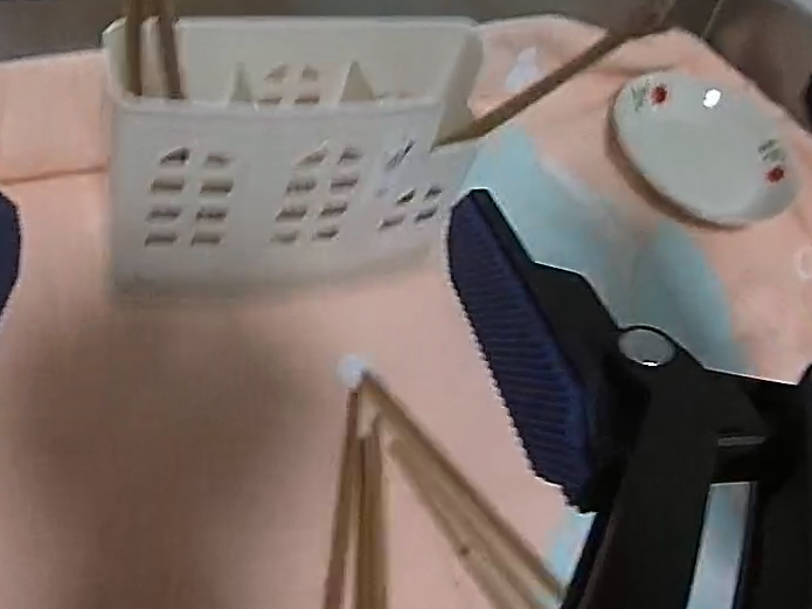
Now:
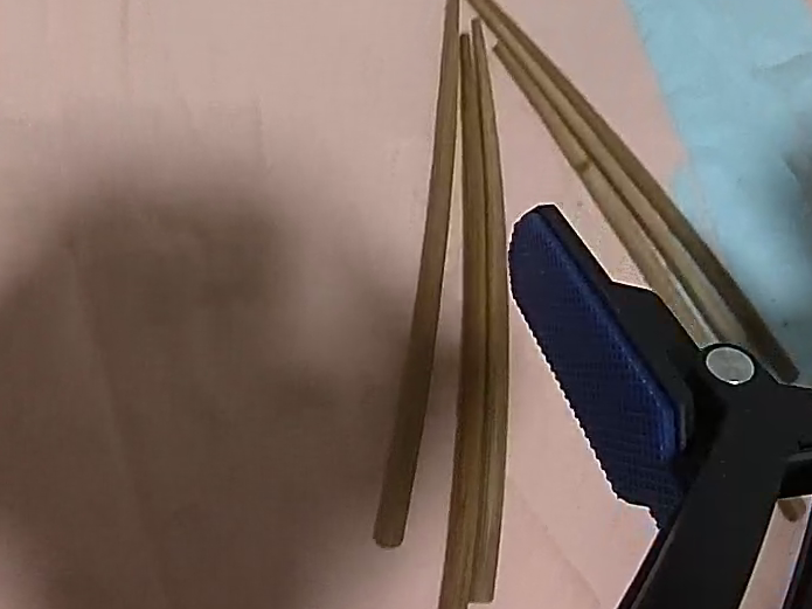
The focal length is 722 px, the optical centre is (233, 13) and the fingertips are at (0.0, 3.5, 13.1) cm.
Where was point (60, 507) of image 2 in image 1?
out of view
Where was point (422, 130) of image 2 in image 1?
[320, 540]
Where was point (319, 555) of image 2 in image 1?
out of view
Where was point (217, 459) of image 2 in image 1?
out of view
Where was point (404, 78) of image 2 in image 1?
[307, 491]
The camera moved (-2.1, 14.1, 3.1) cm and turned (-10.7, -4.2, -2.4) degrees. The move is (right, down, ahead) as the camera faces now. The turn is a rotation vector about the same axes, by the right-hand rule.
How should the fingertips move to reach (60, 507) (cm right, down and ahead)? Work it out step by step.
Same point in image 1: out of view, so can't triangulate
Depth ~ 15.0 cm
Right of the camera ~ -4.5 cm
Down from the camera ~ 12.8 cm
From the fingertips = (right, down, depth) - fingertips = (-4.5, 12.8, 15.0) - (0.0, 3.5, 13.1) = (-4.5, 9.3, 1.9) cm
If I closed now, would that point be between the fingertips? no
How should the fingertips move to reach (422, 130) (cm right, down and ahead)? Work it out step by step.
Same point in image 1: (320, 540)
Lens distortion: too large to triangulate
Depth ~ 26.2 cm
Right of the camera ~ 7.1 cm
Down from the camera ~ 4.4 cm
From the fingertips = (right, down, depth) - fingertips = (7.1, 4.4, 26.2) - (0.0, 3.5, 13.1) = (7.1, 0.9, 13.1) cm
If I closed now, would that point be between the fingertips? no
